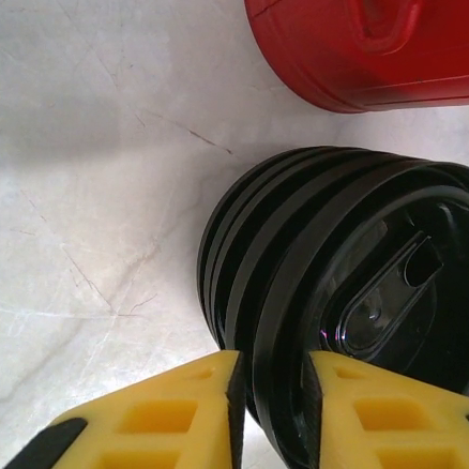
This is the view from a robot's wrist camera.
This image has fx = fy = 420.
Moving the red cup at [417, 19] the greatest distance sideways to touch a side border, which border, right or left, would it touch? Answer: left
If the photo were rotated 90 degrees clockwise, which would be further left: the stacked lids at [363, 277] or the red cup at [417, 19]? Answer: the stacked lids
